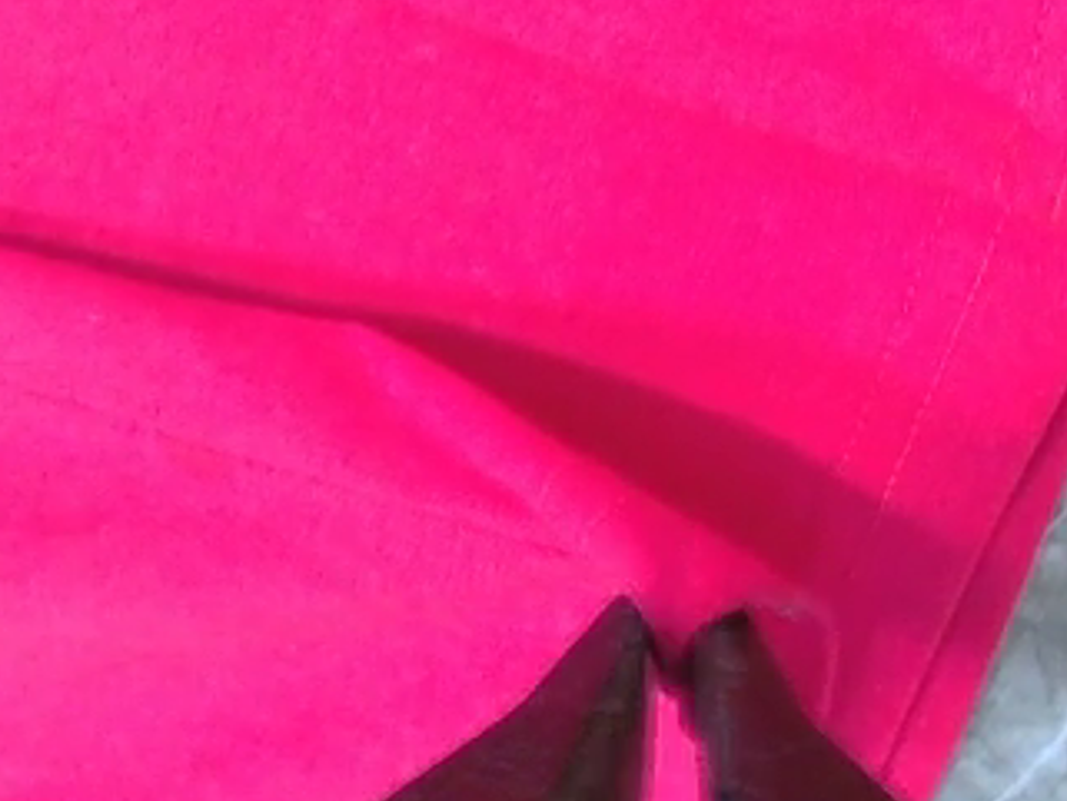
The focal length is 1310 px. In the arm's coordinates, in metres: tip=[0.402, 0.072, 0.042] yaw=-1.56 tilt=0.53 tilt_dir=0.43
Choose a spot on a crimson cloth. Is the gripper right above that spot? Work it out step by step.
Crimson cloth: pixel (307, 187)
Going straight down, the gripper lands at: (714, 555)
Gap right in the image ≈ -0.055 m
Gap up in the image ≈ 0.044 m
Image right, in the arm's axes = (cos(yaw), sin(yaw)) = (cos(-1.56), sin(-1.56)) = (0.011, -1.000)
Image up, in the arm's axes = (-sin(yaw), cos(yaw)) = (1.000, 0.011)
Move = gap right * image right + gap up * image up = -0.055 * (0.011, -1.000) + 0.044 * (1.000, 0.011) = (0.043, 0.055) m
New position = tip + move = (0.402, 0.072) + (0.043, 0.055) = (0.445, 0.127) m
Length of the move = sqrt(0.043^2 + 0.055^2) = 0.070 m
Lined up (within 0.02 m)? 0.070 >= 0.02, so no
